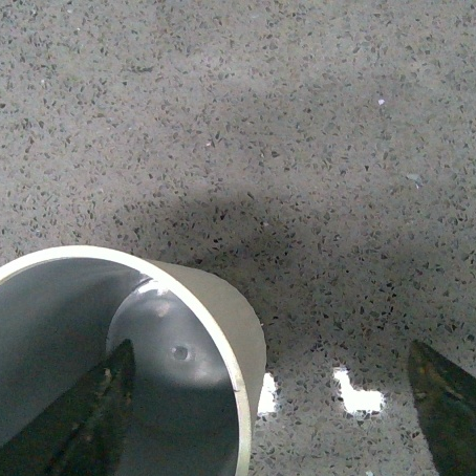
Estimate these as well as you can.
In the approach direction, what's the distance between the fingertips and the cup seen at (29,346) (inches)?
0.9 in.
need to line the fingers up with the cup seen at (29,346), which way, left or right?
Left.
